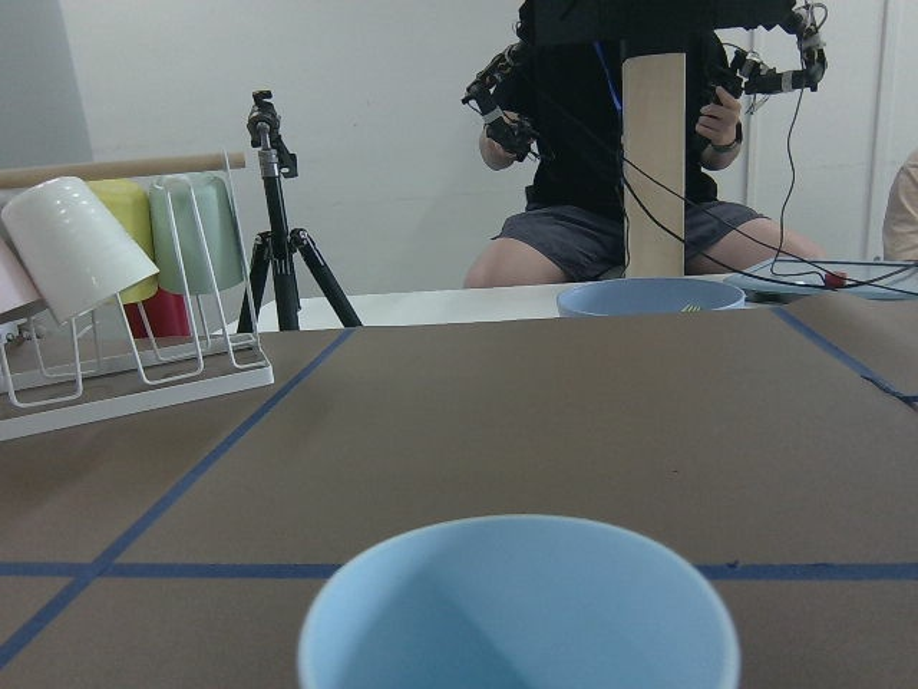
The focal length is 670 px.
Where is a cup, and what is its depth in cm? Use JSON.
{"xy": [78, 254], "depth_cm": 44.1}
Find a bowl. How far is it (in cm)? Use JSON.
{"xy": [628, 294], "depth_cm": 79.7}
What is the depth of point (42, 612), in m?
0.264
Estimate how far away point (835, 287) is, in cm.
94.6
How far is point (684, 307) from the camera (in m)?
0.779
